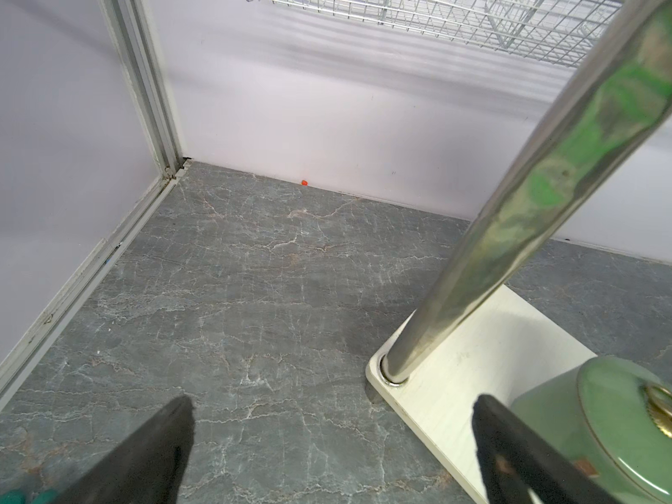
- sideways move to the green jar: 7 in to the right
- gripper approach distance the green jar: 2 in
